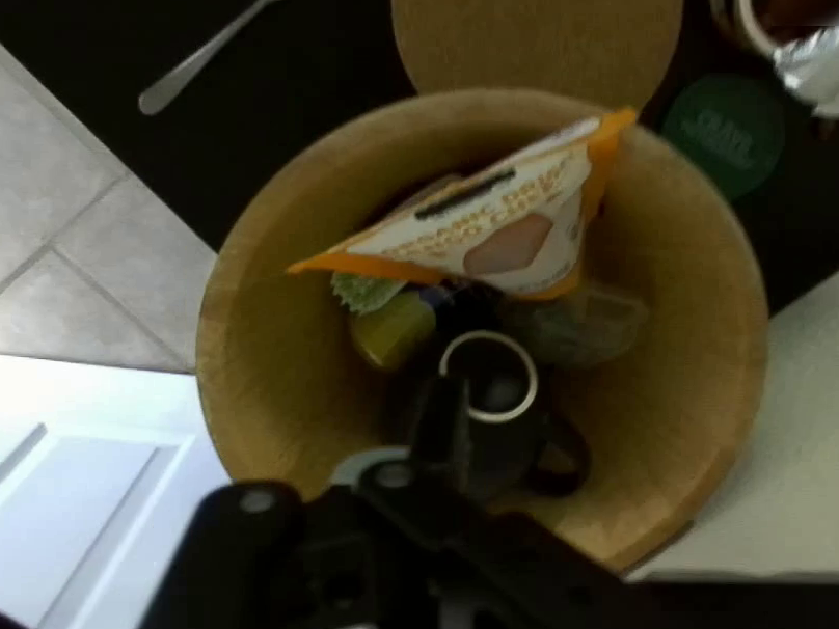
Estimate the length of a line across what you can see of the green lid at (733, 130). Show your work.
Real size ≈ 8.6 cm
Edges: (689, 87), (773, 169)
Size in pixels = √((773 − 689)² + (169 − 87)²) = 117 px
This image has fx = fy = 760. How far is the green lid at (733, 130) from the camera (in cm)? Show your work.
Distance from the camera = focal length × real size / size in pixels = 760 × 8.6 / 117 = 55.9 cm
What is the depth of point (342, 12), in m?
0.481
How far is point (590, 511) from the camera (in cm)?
49.8
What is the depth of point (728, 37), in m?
0.500
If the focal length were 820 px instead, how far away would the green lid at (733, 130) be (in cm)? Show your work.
Distance from the camera = focal length × real size / size in pixels = 820 × 8.6 / 117 = 60.3 cm
